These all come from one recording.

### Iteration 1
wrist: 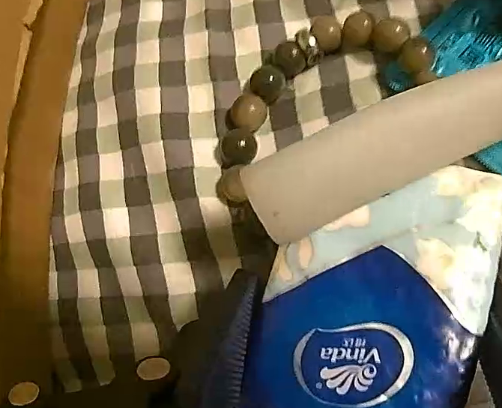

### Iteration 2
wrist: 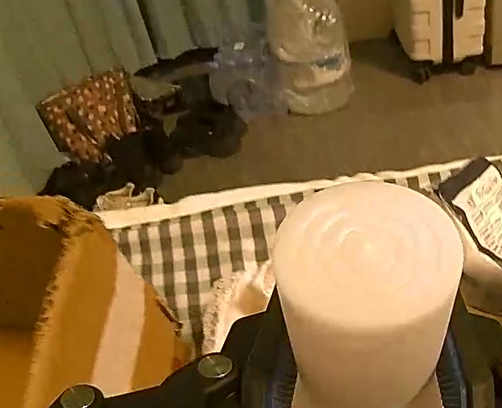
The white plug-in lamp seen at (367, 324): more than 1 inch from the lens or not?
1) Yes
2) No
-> 1) Yes
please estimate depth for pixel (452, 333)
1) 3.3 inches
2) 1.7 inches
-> 1) 3.3 inches
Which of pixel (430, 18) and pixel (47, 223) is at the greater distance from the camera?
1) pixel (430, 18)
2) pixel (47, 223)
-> 1) pixel (430, 18)
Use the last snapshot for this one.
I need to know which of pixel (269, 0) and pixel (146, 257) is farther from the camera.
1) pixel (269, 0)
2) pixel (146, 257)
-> 1) pixel (269, 0)
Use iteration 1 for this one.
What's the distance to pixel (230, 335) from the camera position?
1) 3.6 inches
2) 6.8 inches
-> 1) 3.6 inches
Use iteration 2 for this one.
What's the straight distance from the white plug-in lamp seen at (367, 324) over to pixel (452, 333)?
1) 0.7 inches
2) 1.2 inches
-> 2) 1.2 inches
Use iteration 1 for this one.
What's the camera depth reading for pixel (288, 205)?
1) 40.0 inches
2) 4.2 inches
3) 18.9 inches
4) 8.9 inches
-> 2) 4.2 inches
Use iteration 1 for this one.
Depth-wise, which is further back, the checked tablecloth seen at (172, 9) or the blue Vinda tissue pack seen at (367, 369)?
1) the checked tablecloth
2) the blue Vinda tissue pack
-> 1) the checked tablecloth
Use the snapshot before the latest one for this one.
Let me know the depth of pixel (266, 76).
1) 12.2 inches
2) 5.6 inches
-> 2) 5.6 inches
